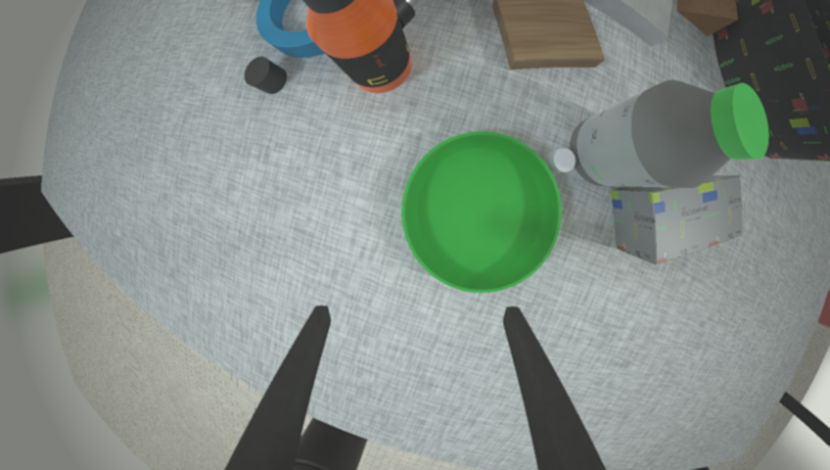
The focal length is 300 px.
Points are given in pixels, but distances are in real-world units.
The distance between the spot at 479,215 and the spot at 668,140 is 14.2 cm.
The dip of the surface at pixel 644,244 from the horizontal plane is 90°.
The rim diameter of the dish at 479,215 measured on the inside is 10.7 cm.
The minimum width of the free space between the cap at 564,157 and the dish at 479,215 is 0.5 cm.
